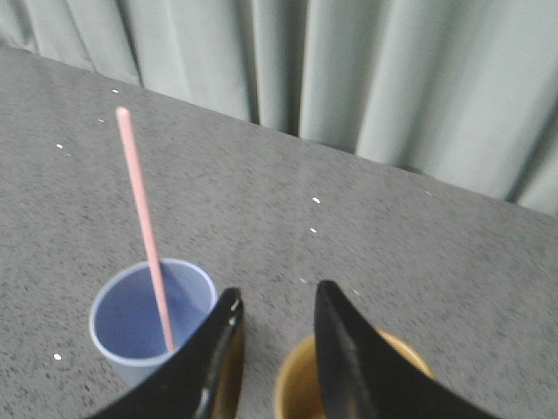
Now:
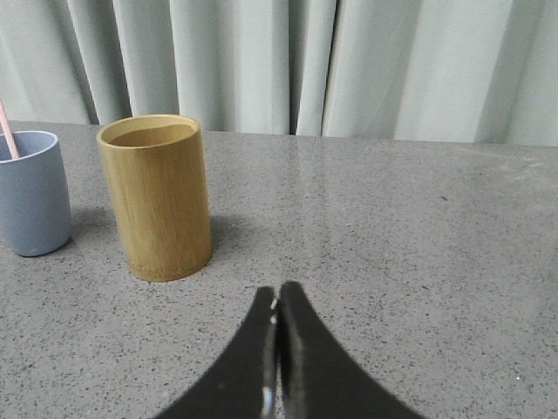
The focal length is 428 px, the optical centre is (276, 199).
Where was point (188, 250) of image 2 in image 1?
out of view
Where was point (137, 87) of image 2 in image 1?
[313, 94]
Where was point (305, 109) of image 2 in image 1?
[552, 180]
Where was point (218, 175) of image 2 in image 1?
[406, 284]
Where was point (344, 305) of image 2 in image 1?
out of view
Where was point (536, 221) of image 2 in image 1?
out of view
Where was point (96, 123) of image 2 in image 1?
[255, 118]
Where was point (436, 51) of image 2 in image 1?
out of view
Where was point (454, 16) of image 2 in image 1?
out of view
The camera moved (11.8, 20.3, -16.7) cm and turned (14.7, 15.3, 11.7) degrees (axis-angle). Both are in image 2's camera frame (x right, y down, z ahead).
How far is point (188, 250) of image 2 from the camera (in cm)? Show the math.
Match in image 1: out of view, so can't triangulate
Estimated depth: about 37.4 cm
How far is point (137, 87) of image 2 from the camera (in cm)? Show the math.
Match in image 1: (313, 94)
Lens distortion: small
Without the rotation = (313, 94) rotated by (-14.7, -15.3, -11.7) degrees = (188, 211)
Disparity in y = 211 - 87 = 124 px
Pixels from centre = 211 - 199 = 12 px
Depth = (focal length * move down - pixels from centre * move ahead) / disparity = (428 * 20.3 - 12 * (-16.7)) / 124 = (8688.4 - (-200.4)) / 124 = 8888.8 / 124 = 71.7 cm
